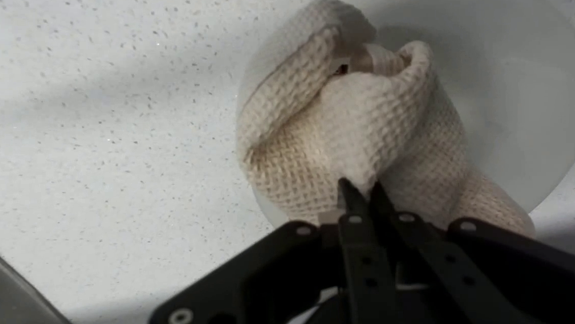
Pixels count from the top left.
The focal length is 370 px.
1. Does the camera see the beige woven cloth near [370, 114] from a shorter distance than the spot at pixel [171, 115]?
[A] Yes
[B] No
[A] Yes
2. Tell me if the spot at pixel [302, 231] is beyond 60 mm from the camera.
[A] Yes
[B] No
[A] Yes
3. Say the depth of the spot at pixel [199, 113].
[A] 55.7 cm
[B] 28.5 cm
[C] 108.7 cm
[B] 28.5 cm
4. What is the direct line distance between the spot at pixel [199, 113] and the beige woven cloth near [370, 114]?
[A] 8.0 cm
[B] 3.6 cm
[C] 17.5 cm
[C] 17.5 cm
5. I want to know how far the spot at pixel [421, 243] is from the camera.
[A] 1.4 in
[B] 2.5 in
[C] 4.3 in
[C] 4.3 in
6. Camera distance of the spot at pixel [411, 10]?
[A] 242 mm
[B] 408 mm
[A] 242 mm
